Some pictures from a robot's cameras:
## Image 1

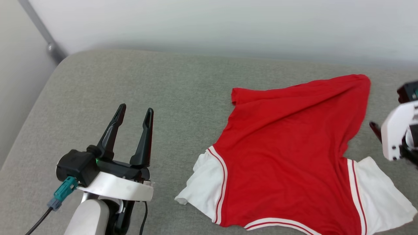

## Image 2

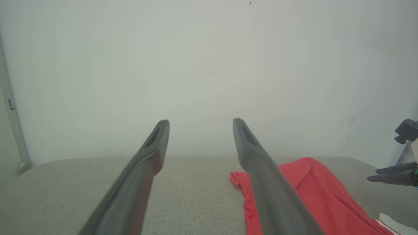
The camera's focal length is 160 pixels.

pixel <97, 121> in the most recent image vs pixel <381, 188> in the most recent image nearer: Pixel <381, 188> in the most recent image
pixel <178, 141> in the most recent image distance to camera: 630 millimetres
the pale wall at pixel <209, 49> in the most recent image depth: 560 millimetres
